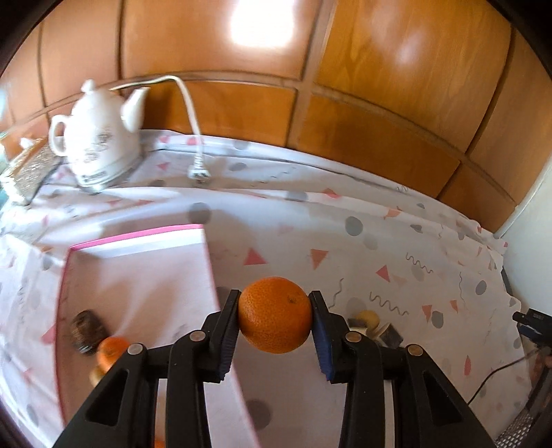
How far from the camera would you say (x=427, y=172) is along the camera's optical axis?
35.7 cm

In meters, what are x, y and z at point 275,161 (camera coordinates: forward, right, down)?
(0.361, 0.002, -0.142)

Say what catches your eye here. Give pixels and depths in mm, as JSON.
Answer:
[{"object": "pink tray", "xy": [138, 276], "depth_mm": 198}]

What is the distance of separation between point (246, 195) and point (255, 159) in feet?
0.409

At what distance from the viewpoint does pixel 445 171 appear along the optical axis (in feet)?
1.123

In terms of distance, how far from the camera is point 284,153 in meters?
0.360

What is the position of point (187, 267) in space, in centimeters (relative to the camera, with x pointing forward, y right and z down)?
(21.6, -9.5, 2.9)

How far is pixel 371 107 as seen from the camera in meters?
0.289

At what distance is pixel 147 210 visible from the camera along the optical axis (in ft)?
0.767

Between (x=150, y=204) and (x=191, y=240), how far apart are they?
81 millimetres

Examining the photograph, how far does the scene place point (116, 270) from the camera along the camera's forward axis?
195mm

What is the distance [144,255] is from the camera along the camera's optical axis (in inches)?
8.43

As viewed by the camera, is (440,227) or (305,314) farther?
(440,227)

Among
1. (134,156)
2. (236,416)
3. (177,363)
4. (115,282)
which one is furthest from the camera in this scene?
(134,156)

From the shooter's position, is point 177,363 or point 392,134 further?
point 392,134

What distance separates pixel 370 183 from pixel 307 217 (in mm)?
189

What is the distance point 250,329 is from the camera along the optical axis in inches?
3.54
